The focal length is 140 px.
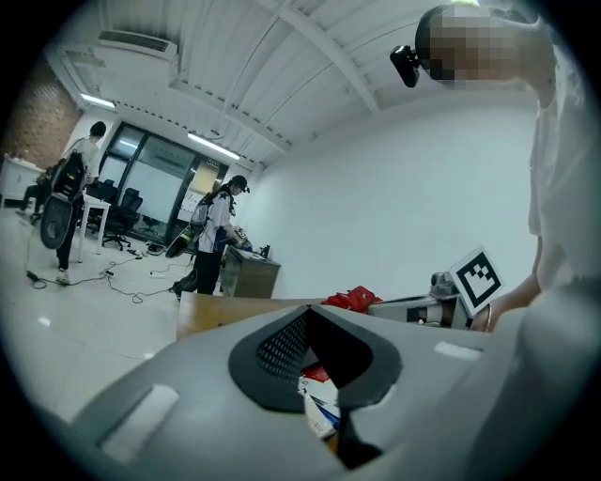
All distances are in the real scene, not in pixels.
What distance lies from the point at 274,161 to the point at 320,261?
2.882m

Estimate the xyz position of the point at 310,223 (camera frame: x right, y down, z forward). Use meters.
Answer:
(0.083, -0.178, 1.554)

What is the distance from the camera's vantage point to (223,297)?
1.616 ft

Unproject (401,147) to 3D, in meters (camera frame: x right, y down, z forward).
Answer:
(0.874, -0.810, 0.977)

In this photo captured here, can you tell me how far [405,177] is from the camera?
0.922 meters

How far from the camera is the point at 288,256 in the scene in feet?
5.431

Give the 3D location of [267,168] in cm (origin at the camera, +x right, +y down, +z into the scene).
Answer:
(-86.6, -171.9, 318.4)

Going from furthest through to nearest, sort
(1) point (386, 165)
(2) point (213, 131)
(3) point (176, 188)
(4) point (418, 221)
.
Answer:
(3) point (176, 188)
(2) point (213, 131)
(1) point (386, 165)
(4) point (418, 221)

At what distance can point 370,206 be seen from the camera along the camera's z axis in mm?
1093

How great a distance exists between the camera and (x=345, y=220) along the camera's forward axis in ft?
4.065

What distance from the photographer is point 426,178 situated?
2.616 ft

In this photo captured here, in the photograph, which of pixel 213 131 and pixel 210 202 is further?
pixel 213 131

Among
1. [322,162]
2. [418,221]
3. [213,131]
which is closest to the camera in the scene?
[418,221]

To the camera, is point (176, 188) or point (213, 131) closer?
point (213, 131)

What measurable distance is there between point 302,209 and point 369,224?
0.872m

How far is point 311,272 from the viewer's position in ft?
4.418

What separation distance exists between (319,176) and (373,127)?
2.824ft

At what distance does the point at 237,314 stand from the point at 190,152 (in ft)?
14.378

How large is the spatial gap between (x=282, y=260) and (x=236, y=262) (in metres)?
0.554

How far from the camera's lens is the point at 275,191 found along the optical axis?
7.955 feet

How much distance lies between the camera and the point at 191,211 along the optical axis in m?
3.014

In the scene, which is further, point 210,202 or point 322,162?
point 322,162

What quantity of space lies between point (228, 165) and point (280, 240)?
3085mm
